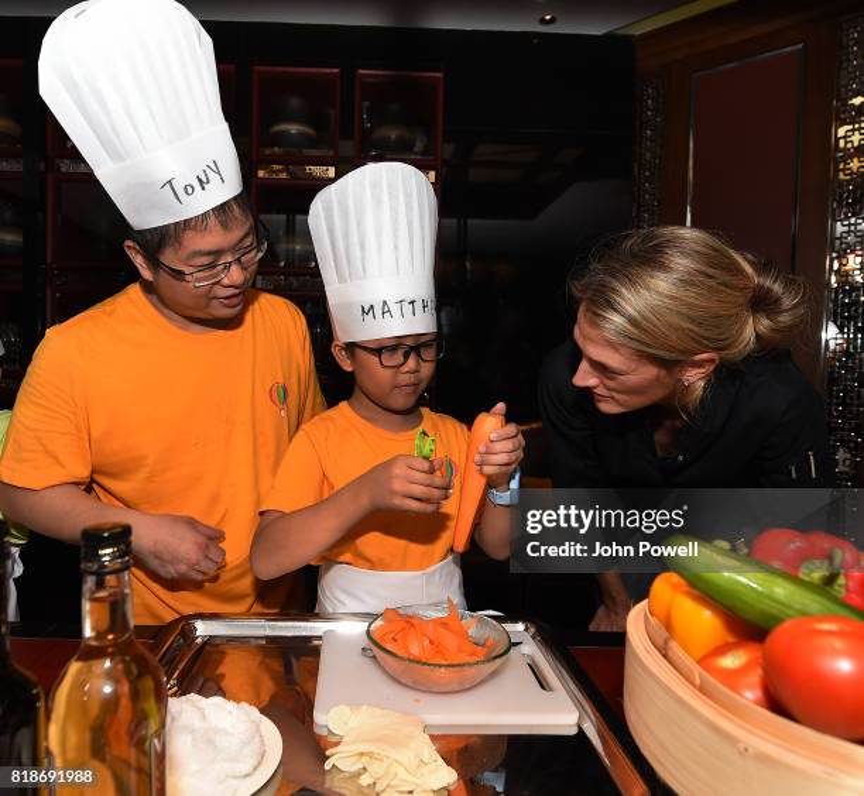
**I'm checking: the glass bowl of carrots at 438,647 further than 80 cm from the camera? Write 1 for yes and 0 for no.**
1

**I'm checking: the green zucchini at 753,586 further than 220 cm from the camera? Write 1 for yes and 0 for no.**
0

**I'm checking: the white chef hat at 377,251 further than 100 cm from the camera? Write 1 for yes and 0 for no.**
1

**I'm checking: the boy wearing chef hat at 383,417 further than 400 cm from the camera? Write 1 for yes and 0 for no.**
0

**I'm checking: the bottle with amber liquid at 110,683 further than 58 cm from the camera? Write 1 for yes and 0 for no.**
1

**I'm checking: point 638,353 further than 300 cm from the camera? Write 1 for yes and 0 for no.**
0

